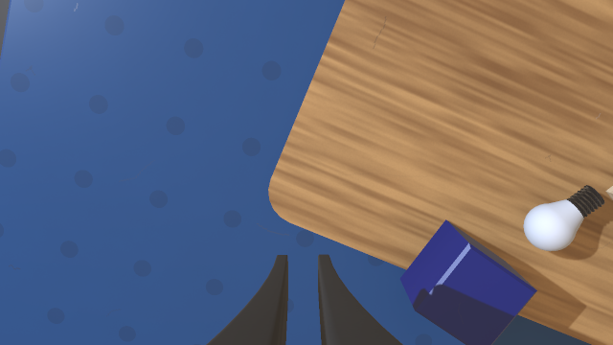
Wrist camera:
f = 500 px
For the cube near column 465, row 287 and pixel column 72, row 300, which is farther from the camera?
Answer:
pixel column 72, row 300
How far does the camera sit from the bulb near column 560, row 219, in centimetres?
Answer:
about 22.7 cm
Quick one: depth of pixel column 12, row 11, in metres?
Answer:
about 0.229 m
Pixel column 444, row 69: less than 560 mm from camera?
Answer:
yep
